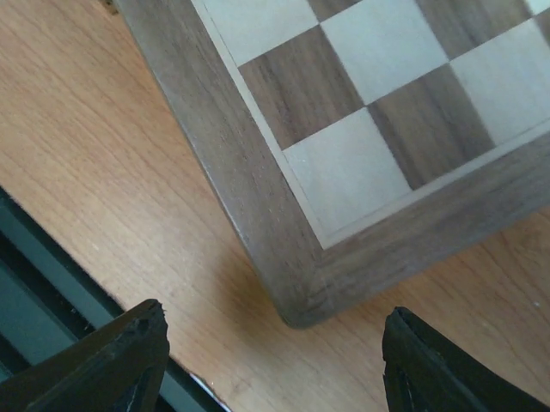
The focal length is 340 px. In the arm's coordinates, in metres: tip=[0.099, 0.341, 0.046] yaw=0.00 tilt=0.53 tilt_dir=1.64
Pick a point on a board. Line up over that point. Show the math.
Board: pixel (369, 135)
Going straight down, the gripper lands at: (281, 305)
Gap right in the image ~ 0.029 m
Gap up in the image ~ 0.055 m
Image right, in the arm's axes = (cos(yaw), sin(yaw)) = (cos(0.00), sin(0.00)) = (1.000, 0.000)
Image up, in the arm's axes = (-sin(yaw), cos(yaw)) = (0.000, 1.000)
Move = gap right * image right + gap up * image up = 0.029 * (1.000, 0.000) + 0.055 * (0.000, 1.000) = (0.029, 0.055) m
Target = tip + move = (0.099, 0.341) + (0.029, 0.055) = (0.128, 0.396) m
Distance to move = sqrt(0.029**2 + 0.055**2) = 0.062 m
Lined up already (within 0.02 m)? 0.062 >= 0.02, so no
